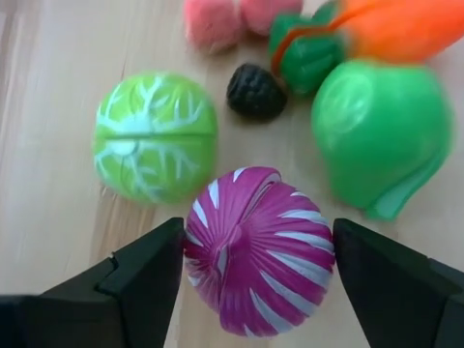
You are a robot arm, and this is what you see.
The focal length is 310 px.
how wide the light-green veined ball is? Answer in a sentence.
The width of the light-green veined ball is 4.5 centimeters.

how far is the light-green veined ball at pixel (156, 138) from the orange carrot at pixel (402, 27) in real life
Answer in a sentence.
Between the orange carrot and the light-green veined ball, the distance is 10.6 centimeters.

